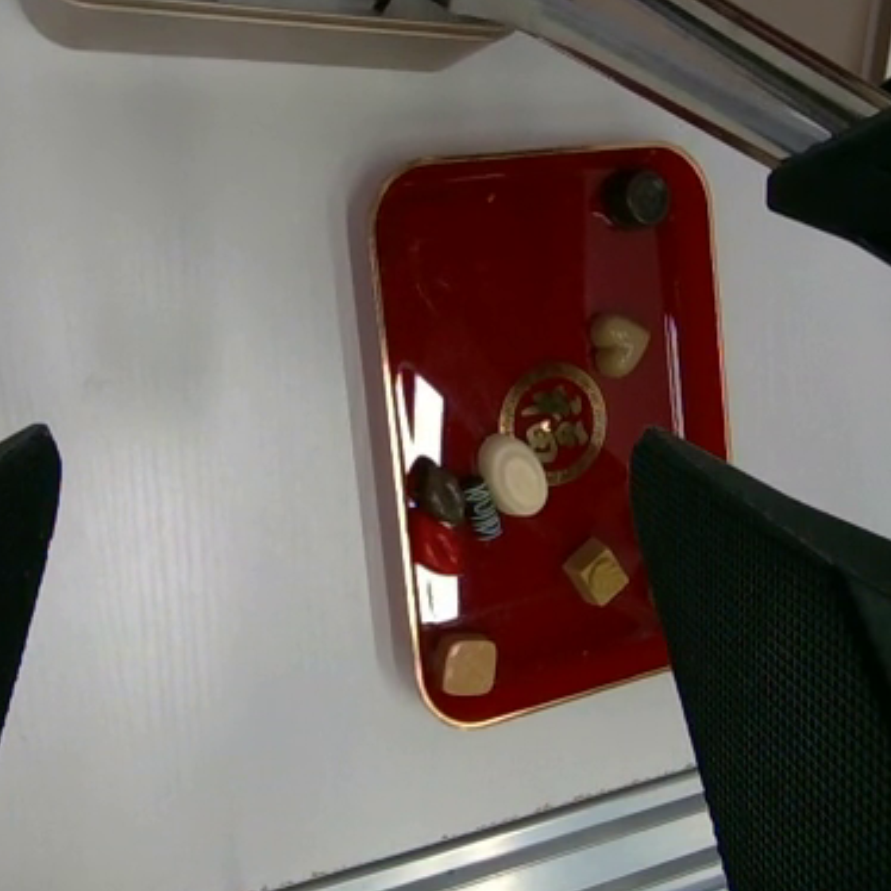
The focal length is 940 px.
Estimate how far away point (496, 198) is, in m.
0.41
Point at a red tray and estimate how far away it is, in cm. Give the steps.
Pixel: (496, 251)
Opposite edges: (533, 156), (586, 692)
Size in the image = √((586 - 533)² + (692 - 156)²) = 539 px
Actual size ≈ 24.0 cm
Distance from the camera = focal length · actual size / size in the image = 940 · 24.0 / 539 = 41.9 cm
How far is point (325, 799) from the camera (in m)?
0.39
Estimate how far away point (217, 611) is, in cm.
37.4
